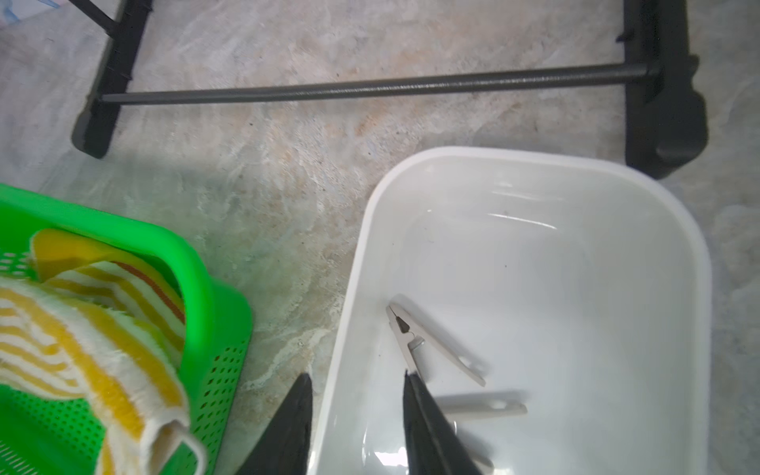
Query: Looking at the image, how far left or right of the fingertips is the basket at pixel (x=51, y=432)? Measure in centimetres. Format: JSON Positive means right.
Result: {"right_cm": -32}
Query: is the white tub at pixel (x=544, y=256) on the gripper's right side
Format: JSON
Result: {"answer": true}
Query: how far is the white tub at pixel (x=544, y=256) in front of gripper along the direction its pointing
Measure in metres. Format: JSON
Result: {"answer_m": 0.10}
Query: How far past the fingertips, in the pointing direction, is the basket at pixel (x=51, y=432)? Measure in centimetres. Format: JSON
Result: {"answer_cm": 9}
